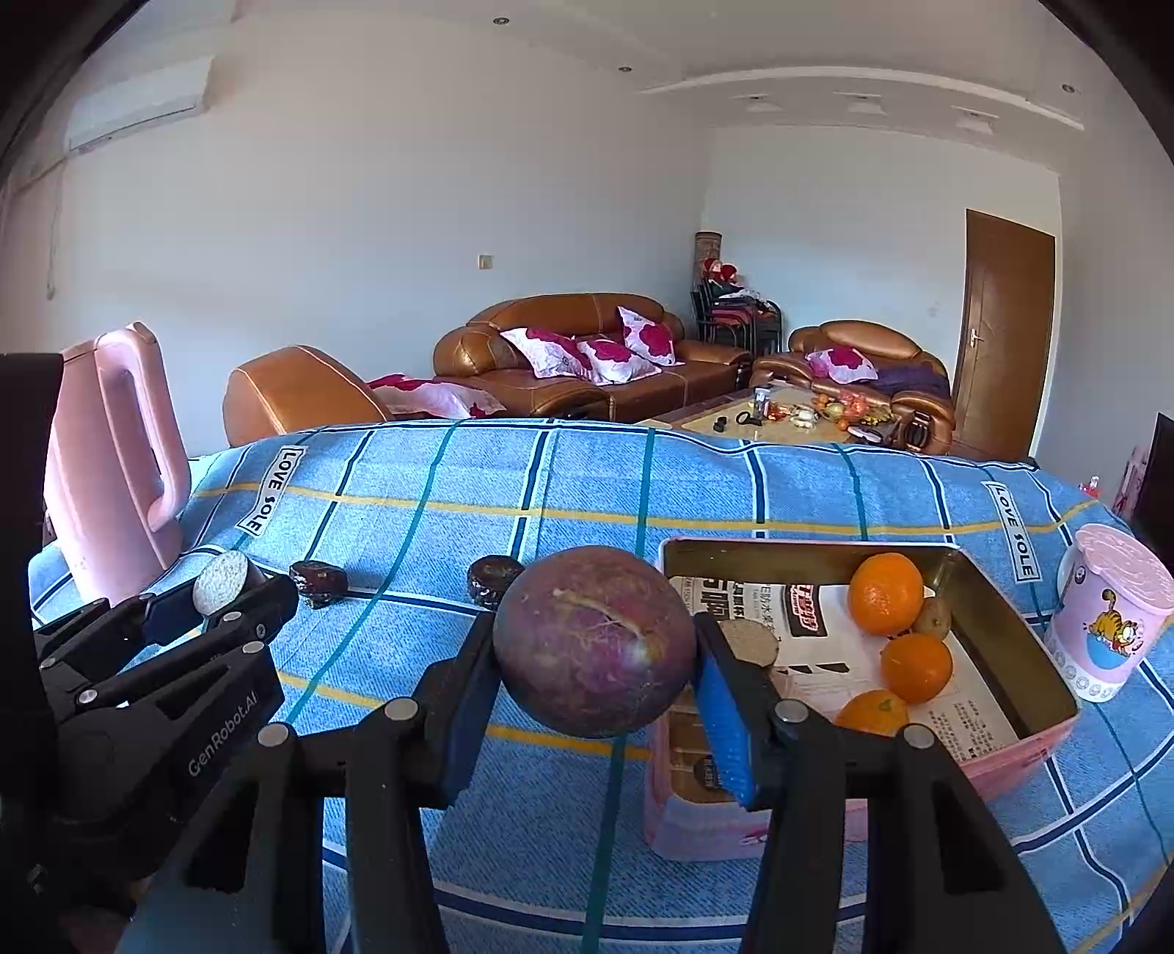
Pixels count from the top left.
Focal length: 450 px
[request] is a 0.9 inches opening between the fingers wide enough for the purple fruit seen at <593, 634>? Format: JSON
[reply] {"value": false}
[request] Determine if the purple fruit seen at <593, 634> sits right or left of the blue cloth seen at <401, 505> in the picture. Format: JSON
[reply] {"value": "right"}
[request] Using the blue cloth seen at <401, 505> as the baseline, is the purple fruit seen at <593, 634> closer to the camera or farther from it? Format: JSON
[reply] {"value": "closer"}
